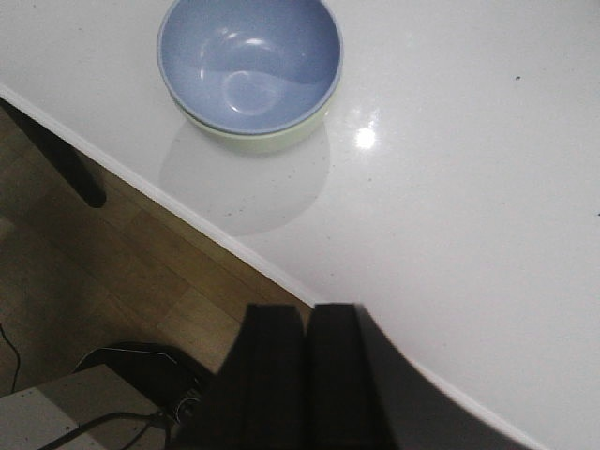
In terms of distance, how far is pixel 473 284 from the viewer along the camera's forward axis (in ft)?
1.106

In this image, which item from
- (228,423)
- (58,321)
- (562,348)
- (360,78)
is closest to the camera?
(228,423)

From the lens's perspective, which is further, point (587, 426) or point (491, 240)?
point (491, 240)

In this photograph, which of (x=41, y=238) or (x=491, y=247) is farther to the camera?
(x=41, y=238)

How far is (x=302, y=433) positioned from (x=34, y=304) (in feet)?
4.043

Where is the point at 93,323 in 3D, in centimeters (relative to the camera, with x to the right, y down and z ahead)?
(-47.8, 25.8, 109.3)

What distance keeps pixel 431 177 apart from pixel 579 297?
135 mm

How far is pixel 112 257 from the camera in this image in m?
1.159

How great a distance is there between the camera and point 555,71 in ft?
1.359

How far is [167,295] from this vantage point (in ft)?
3.662

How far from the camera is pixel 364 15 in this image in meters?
0.450

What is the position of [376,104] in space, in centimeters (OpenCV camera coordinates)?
(7.0, -9.6, 40.6)

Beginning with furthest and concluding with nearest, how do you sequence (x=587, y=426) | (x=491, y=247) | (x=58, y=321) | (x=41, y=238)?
(x=41, y=238), (x=58, y=321), (x=491, y=247), (x=587, y=426)

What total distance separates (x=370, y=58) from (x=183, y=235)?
0.855 metres

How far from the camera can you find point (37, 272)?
1.150 metres

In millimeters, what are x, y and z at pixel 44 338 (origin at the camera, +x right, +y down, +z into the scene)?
(-586, 290, 1081)

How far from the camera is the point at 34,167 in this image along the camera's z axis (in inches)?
50.12

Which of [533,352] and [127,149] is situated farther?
[127,149]

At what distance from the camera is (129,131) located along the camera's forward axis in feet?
1.313

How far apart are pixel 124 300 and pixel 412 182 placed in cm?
92.8

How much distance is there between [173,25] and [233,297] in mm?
841

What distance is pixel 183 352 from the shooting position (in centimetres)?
105.7

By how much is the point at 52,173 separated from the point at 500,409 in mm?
1270
